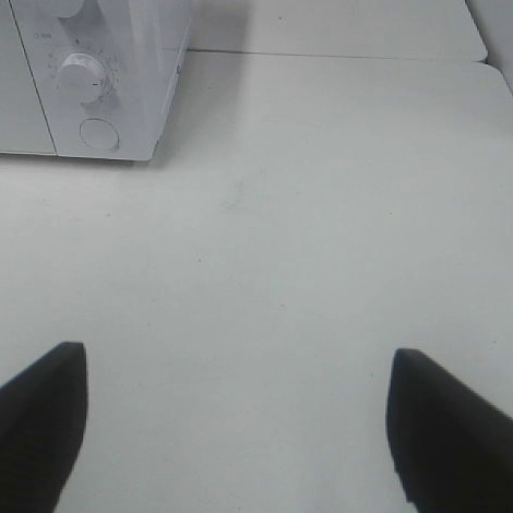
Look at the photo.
How much does the wrist need to advance for the fingertips to be even with the white microwave seen at (x=33, y=76)?
[a] 179.6 centimeters
[b] 387.5 centimeters
[c] 83.3 centimeters
[d] 38.6 centimeters
=> d
Relative to the hand, does the white microwave seen at (x=33, y=76) fall on the left or right?
[a] right
[b] left
=> b
Homework: given the wrist camera view, must the robot's hand move up or down to point directly at the white microwave seen at (x=33, y=76)?
[a] down
[b] up
=> b
